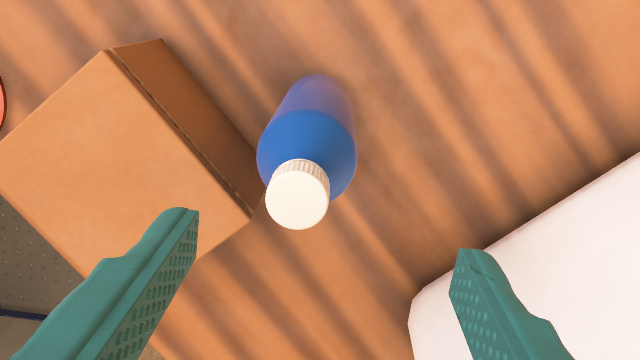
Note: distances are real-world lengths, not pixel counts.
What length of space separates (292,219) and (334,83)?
0.173 meters

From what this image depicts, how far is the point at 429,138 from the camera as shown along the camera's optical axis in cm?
40.7

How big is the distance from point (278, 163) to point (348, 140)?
0.039m

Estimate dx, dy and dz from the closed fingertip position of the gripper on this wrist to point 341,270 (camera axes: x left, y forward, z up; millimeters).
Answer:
(-16, 279, -53)

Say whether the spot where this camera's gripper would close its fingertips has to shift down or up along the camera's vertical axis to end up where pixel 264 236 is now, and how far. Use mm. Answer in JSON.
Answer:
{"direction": "down", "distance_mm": 24}

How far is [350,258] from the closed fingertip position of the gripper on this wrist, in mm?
280

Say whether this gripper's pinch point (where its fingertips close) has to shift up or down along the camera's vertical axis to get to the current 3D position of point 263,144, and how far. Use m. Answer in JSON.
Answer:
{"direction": "up", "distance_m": 0.040}

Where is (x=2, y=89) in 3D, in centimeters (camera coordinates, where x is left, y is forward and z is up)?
(24.4, 40.6, 6.9)

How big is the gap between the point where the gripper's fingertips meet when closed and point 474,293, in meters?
0.047

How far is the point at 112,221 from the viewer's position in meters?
0.327

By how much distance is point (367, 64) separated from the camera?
0.391 metres

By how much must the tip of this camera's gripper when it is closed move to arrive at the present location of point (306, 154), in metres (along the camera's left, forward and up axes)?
(0.008, 0.072, 0.034)

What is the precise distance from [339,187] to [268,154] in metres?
0.038

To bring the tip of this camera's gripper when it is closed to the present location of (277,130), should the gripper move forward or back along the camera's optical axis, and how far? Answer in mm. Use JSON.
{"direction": "forward", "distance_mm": 89}

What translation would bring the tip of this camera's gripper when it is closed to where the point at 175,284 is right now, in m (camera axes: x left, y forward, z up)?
(0.041, -0.024, -0.005)

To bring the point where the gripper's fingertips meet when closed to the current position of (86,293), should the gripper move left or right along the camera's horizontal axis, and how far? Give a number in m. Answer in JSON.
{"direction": "left", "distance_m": 0.051}

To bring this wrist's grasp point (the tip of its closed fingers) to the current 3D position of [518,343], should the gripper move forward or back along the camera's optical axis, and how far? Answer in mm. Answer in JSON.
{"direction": "back", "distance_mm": 50}

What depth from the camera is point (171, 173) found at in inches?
12.41

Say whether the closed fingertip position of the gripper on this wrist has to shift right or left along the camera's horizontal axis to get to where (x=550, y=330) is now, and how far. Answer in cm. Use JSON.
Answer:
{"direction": "right", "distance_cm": 5.2}

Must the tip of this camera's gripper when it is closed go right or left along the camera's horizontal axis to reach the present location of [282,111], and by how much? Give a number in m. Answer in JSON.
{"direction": "left", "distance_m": 0.021}
